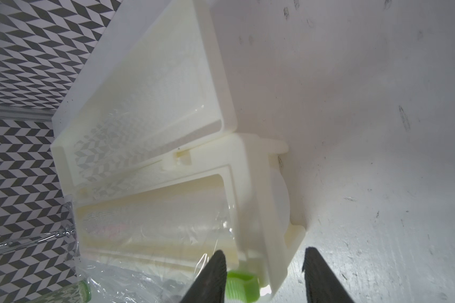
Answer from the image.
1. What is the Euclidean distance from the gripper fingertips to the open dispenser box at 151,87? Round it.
The open dispenser box at 151,87 is 0.13 m away.
